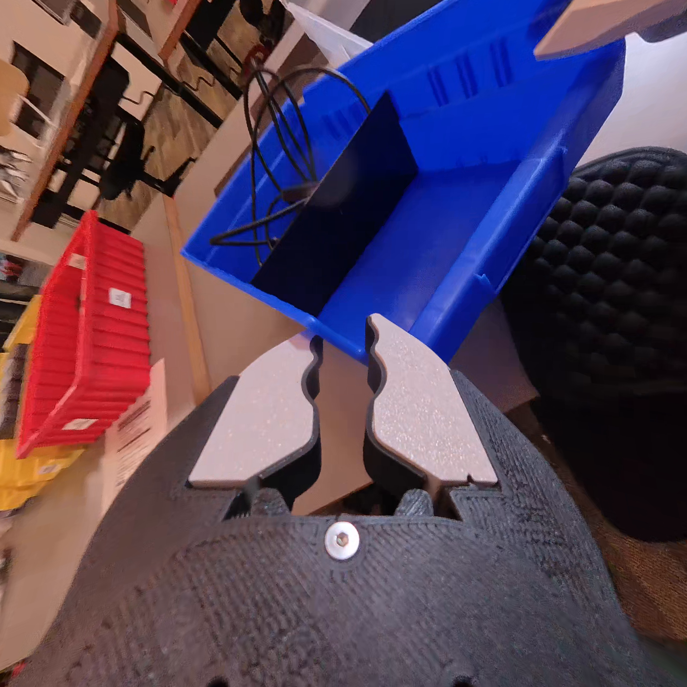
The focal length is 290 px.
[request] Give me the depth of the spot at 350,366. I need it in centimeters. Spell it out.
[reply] Thirty-one centimetres.
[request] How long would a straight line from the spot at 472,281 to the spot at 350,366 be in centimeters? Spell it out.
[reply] Nineteen centimetres.
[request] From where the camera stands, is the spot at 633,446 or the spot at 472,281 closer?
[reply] The spot at 472,281.
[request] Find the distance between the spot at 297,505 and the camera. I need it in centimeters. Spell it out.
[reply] Thirty-one centimetres.
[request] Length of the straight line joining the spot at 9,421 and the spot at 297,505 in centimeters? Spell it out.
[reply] Sixty-three centimetres.
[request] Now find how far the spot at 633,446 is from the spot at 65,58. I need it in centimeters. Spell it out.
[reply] Five hundred twenty-one centimetres.
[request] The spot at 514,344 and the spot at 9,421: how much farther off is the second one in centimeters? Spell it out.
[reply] Thirty-two centimetres.
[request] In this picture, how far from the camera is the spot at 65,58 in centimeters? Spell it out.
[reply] Three hundred three centimetres.
